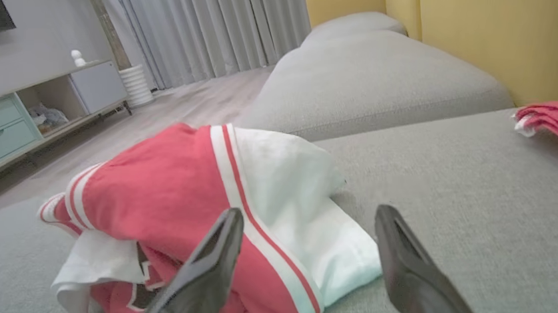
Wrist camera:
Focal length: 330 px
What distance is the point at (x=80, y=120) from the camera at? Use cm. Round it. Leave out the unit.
257

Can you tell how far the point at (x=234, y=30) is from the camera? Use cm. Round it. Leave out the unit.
372

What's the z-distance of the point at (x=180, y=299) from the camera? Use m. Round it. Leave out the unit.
0.07

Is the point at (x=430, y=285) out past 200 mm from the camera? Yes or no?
no

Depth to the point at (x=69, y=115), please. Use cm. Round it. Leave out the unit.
268

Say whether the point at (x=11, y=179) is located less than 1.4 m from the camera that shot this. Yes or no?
no

